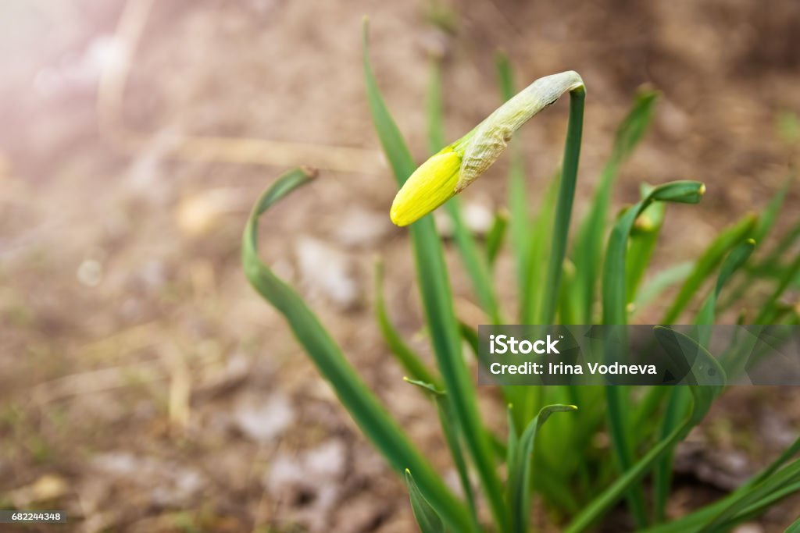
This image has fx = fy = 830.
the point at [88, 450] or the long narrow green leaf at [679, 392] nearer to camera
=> long narrow green leaf at [679, 392]
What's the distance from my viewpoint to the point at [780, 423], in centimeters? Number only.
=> 37.5
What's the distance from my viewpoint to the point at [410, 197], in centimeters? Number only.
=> 20.8
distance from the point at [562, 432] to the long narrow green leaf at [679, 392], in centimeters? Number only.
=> 7.0
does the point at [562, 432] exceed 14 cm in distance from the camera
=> yes
